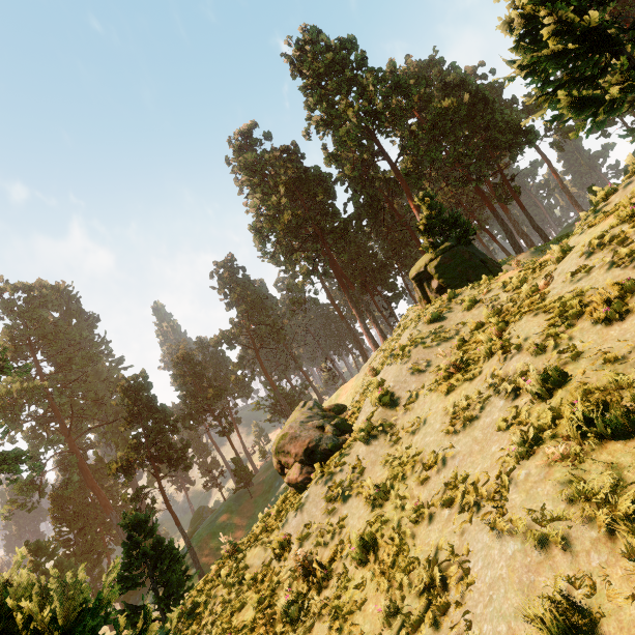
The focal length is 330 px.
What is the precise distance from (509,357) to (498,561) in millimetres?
4250

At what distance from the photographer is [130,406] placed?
1541 inches

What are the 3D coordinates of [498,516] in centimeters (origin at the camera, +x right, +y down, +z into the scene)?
(240, 263, 435)

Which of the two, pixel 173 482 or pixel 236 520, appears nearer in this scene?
pixel 236 520

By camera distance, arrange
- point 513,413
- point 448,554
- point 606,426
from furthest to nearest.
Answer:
point 513,413 → point 448,554 → point 606,426

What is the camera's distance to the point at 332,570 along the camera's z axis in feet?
24.2

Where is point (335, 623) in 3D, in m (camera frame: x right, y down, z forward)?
(0.32, 5.50, 5.92)

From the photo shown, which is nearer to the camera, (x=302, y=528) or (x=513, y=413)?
(x=513, y=413)

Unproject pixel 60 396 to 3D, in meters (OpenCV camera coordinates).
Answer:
(-40.78, 12.51, 52.95)

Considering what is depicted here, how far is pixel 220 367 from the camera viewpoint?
226 ft

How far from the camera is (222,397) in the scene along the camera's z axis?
52818mm

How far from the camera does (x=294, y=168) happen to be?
4249 centimetres

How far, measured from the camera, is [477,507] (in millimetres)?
5310

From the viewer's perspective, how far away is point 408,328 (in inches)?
562

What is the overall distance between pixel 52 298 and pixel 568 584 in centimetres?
9102

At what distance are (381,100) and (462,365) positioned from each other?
27.5 m

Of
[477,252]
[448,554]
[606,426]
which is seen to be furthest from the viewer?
[477,252]

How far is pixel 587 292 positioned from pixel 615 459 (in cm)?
397

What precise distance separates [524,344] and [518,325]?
0.99 metres

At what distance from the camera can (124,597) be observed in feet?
157

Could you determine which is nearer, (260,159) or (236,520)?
(236,520)

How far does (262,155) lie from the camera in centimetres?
5161

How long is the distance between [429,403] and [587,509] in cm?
548
